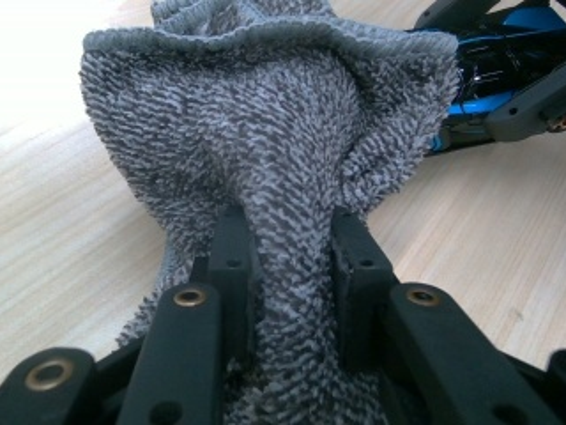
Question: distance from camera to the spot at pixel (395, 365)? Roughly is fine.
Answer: 7 centimetres

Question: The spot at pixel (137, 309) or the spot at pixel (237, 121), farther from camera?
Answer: The spot at pixel (137, 309)

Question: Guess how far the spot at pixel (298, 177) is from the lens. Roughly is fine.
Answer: 9 centimetres

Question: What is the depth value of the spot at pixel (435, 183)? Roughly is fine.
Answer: 20 centimetres

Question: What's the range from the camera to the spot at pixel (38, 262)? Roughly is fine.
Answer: 14 centimetres

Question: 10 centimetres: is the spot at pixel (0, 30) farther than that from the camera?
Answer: Yep

